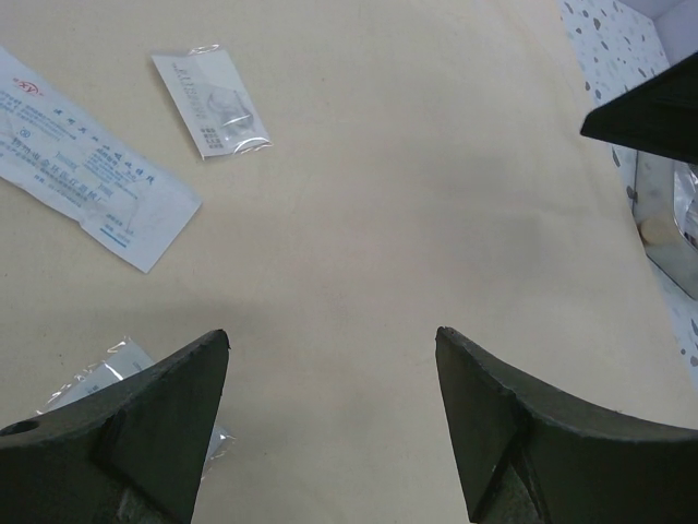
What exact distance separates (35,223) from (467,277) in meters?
0.261

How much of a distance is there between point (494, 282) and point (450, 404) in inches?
8.50

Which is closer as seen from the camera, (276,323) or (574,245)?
(276,323)

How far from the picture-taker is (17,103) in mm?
187

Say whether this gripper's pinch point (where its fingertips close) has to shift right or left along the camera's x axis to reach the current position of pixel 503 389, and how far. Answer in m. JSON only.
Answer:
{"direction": "right", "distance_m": 0.040}

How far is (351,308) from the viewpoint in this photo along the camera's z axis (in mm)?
258

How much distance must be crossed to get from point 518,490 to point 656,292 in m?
0.472

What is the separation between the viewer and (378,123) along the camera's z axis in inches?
12.42

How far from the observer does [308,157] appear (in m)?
0.274

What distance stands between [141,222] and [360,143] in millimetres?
157

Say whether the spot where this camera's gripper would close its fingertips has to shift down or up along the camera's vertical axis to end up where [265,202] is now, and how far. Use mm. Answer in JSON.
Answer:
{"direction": "up", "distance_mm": 61}

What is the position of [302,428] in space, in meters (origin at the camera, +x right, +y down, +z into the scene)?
(-0.028, 0.085, 0.222)

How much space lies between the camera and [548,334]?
13.52 inches

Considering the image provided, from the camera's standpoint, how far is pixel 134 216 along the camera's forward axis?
0.679 ft

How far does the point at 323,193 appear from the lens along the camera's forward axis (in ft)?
0.893

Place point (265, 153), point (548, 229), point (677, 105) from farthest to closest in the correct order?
point (548, 229) → point (265, 153) → point (677, 105)

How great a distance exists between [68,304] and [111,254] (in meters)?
0.029

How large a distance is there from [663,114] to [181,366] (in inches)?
9.56

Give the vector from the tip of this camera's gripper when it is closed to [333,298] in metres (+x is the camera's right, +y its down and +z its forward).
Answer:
(-0.005, -0.005, 0.106)

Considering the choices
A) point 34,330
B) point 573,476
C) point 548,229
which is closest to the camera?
point 573,476

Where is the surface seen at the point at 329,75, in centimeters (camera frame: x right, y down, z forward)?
(-1.9, -13.6, 30.5)

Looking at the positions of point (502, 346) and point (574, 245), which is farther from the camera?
point (574, 245)

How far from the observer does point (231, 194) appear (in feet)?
0.788

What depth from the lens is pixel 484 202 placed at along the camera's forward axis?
351mm

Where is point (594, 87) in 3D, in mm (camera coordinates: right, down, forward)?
(300, -223, 529)

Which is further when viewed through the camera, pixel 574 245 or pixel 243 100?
pixel 574 245

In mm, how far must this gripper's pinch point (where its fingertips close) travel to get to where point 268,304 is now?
94
